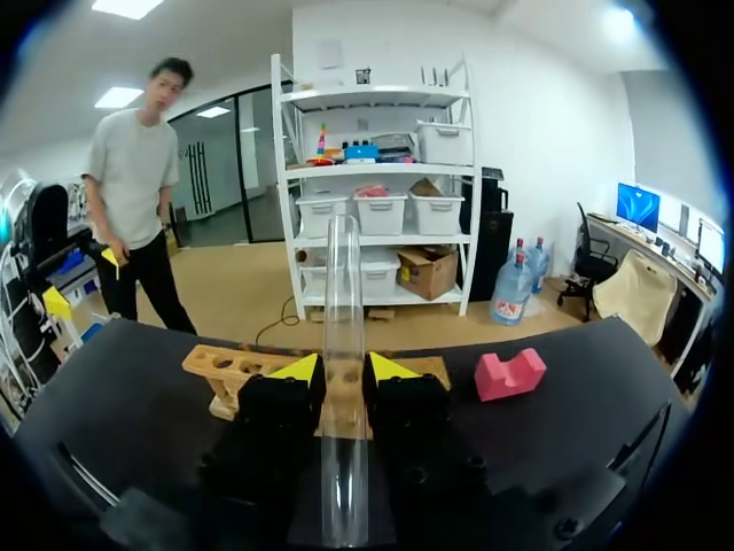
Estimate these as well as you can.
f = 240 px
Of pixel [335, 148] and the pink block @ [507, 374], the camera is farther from pixel [335, 148].
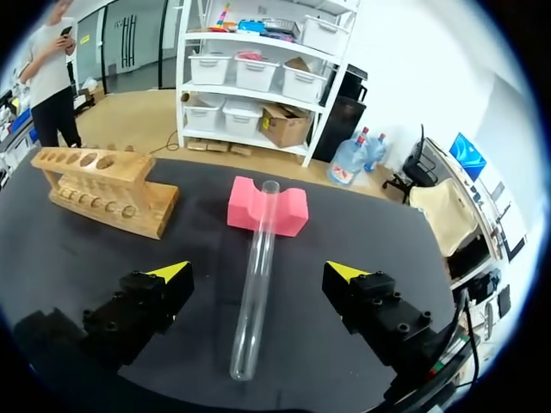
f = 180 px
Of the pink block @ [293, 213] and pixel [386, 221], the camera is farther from pixel [386, 221].
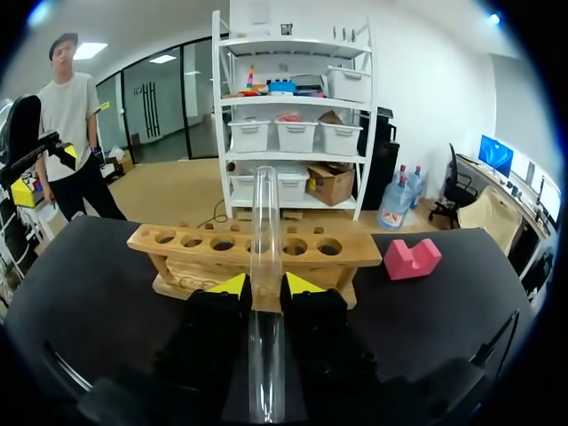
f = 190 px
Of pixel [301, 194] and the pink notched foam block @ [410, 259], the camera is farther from pixel [301, 194].
